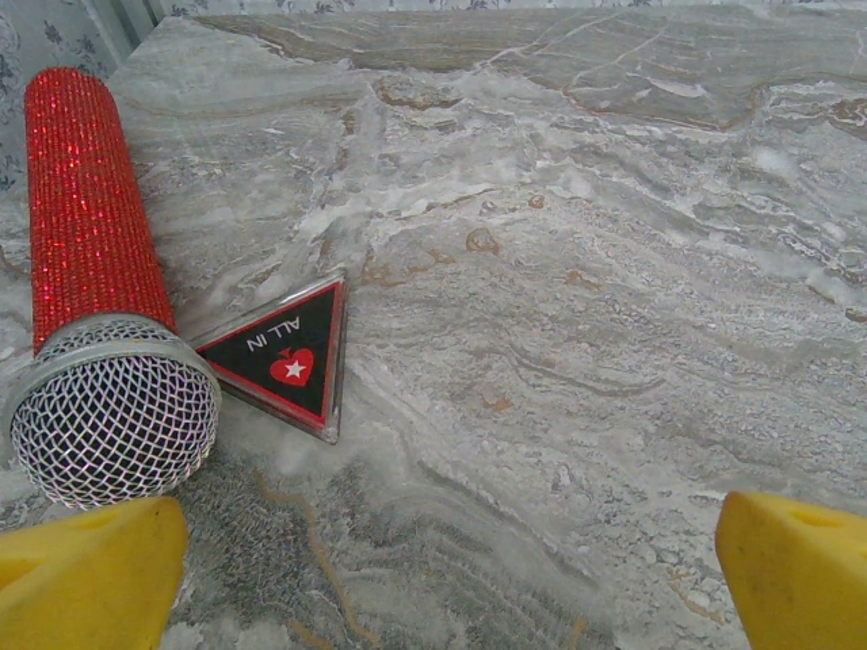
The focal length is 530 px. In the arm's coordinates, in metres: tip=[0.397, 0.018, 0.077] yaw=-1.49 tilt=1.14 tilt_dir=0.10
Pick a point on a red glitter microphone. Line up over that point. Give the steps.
Red glitter microphone: at (88, 257)
Spot straight below the gripper: (456, 605)
Gap right in the picture ≈ -0.118 m
Gap up in the picture ≈ 0.094 m
Picture right, in the arm's axes = (cos(yaw), sin(yaw)) = (cos(-1.49), sin(-1.49)) = (0.081, -0.997)
Picture up, in the arm's axes = (-sin(yaw), cos(yaw)) = (0.997, 0.081)
Move = gap right × picture right + gap up × picture up = -0.118 × (0.081, -0.997) + 0.094 × (0.997, 0.081) = (0.084, 0.125) m
New position = tip + move = (0.397, 0.018) + (0.084, 0.125) = (0.481, 0.143) m
Distance to move = √(0.084² + 0.125²) = 0.151 m
Lined up before the move (within 0.02 m)? 0.151 ≥ 0.02, so no
